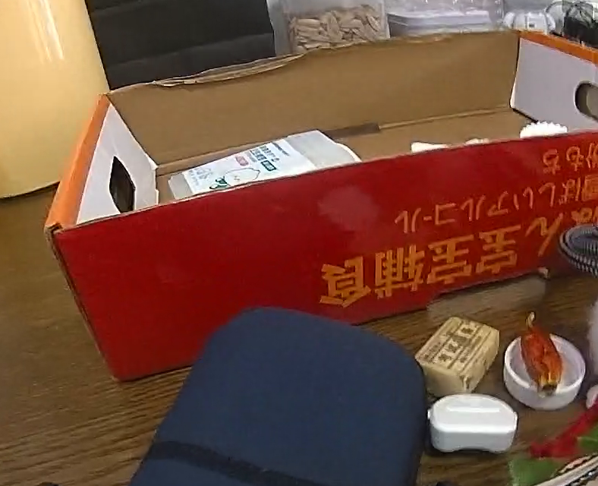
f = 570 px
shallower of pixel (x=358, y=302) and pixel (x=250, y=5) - pixel (x=358, y=302)
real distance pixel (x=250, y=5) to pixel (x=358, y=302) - 42.7 centimetres
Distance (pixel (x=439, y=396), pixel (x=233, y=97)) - 27.9 centimetres
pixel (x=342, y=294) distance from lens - 21.5 centimetres
